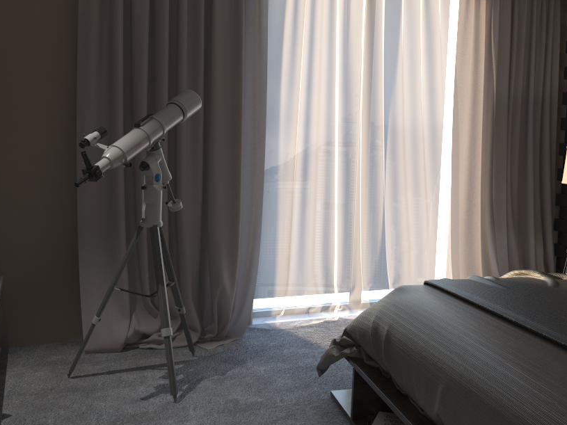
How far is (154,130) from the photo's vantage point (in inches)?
114

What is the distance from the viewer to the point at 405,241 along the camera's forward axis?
429 cm

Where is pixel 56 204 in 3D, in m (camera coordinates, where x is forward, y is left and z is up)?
(3.54, 1.22, 0.05)

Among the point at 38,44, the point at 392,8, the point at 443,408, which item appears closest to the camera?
the point at 443,408

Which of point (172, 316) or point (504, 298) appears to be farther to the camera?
point (172, 316)

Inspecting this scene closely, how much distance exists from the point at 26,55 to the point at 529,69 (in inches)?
136

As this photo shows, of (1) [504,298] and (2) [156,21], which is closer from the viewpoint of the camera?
(1) [504,298]

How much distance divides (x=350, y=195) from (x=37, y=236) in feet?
6.12

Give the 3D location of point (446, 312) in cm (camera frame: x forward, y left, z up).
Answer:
(216, -58, -36)

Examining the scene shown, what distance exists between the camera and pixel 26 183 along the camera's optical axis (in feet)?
11.4

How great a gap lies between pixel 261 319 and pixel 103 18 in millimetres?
2006

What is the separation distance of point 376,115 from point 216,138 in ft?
3.76

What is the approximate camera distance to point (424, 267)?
4.40m

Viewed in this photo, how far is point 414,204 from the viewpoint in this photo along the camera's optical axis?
14.2 ft

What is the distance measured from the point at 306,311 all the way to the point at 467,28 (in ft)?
7.60

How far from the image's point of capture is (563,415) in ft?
4.55

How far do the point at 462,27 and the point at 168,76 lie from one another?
2158mm

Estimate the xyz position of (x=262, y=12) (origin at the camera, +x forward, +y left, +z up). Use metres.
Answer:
(3.73, 0.12, 1.22)

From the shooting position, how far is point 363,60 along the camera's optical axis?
4100 millimetres

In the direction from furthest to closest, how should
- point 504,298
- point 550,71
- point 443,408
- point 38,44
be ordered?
1. point 550,71
2. point 38,44
3. point 504,298
4. point 443,408

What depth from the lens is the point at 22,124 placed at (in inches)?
135

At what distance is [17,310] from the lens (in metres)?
3.53
